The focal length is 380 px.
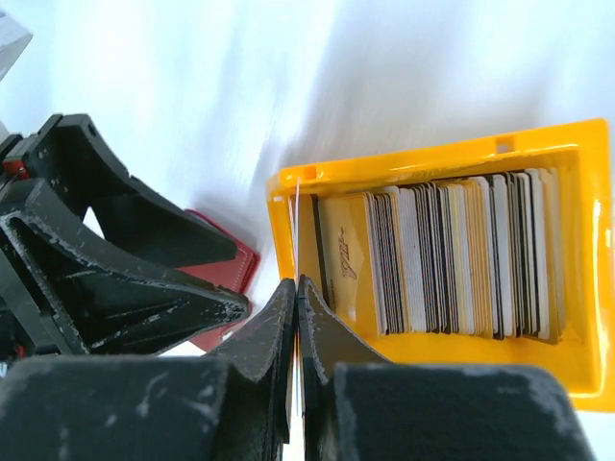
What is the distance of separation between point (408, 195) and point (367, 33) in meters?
0.116

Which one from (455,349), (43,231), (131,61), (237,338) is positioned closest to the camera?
(237,338)

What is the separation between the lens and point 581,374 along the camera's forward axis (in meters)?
0.169

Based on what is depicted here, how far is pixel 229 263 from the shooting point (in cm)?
30.0

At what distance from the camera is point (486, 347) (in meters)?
0.205

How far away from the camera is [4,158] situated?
0.155m

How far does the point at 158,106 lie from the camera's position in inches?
12.82

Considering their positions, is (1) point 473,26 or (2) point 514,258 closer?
(2) point 514,258

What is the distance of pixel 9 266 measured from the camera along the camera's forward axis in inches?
5.44

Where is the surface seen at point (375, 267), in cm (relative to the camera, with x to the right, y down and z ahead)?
(4.1, 2.0, 22.8)

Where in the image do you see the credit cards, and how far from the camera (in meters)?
(452, 254), 0.211 meters

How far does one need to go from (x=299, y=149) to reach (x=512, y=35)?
0.148 m

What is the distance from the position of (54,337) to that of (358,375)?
17.1 cm

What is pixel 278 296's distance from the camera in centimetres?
11.8

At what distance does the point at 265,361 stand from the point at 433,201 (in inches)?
6.46

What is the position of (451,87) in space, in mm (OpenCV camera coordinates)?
(88, -90, 230)

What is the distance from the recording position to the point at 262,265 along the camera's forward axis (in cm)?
30.5

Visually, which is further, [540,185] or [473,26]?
[473,26]
